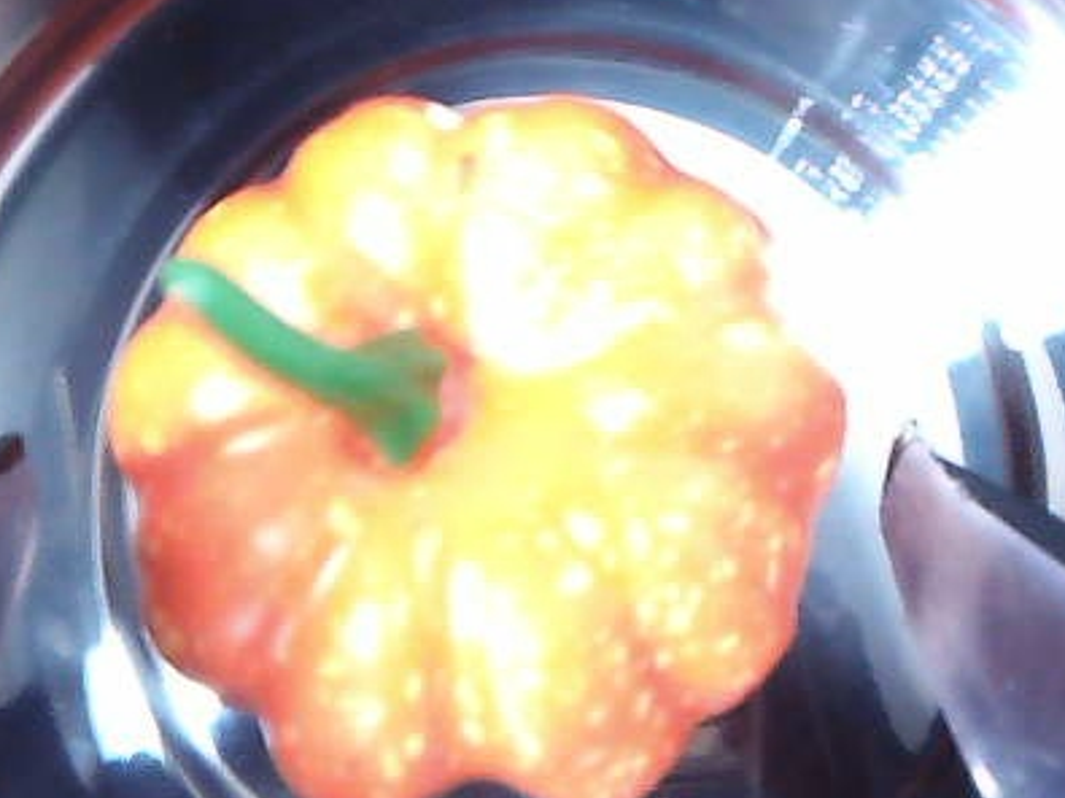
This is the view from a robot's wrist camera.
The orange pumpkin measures 7 centimeters across.
